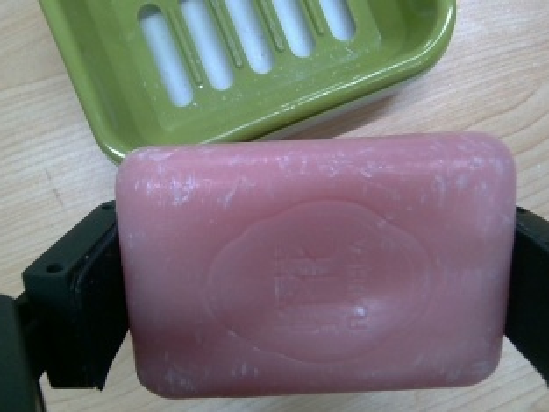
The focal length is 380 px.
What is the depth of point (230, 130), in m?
0.130
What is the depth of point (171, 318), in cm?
7.6
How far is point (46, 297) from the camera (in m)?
0.066
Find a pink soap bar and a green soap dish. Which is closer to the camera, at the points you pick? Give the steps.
Pink soap bar: at (316, 249), depth ≈ 7.2 cm
Green soap dish: at (195, 71), depth ≈ 15.4 cm
Compare the depths: 7.2 < 15.4
Closer to the camera: pink soap bar
